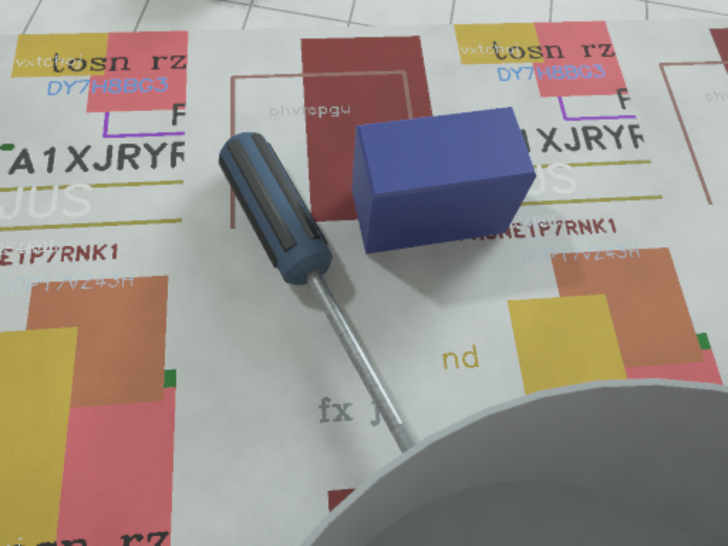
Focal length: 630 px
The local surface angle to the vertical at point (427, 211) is 0 degrees.
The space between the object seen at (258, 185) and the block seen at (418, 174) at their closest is 1.6 cm.
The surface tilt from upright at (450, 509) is 90 degrees.
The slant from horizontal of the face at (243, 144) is 7 degrees.
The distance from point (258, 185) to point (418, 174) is 7.2 cm.
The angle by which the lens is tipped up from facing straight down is 25 degrees.
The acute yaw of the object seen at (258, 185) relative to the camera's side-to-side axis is 61 degrees.
